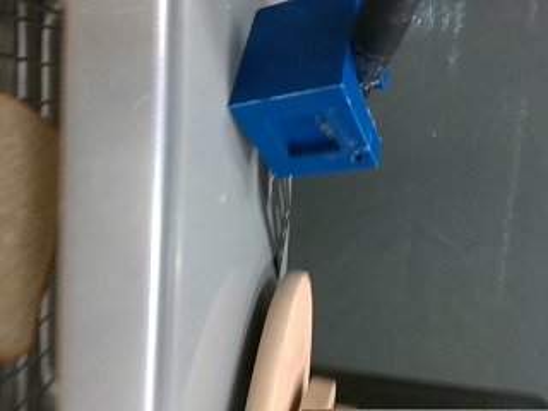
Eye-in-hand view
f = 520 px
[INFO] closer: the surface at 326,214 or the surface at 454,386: the surface at 454,386
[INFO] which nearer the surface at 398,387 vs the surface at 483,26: the surface at 398,387
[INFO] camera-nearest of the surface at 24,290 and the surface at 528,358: the surface at 24,290
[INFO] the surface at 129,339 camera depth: 132 mm
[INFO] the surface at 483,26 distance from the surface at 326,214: 195 mm
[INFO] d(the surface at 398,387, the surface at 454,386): 32 mm
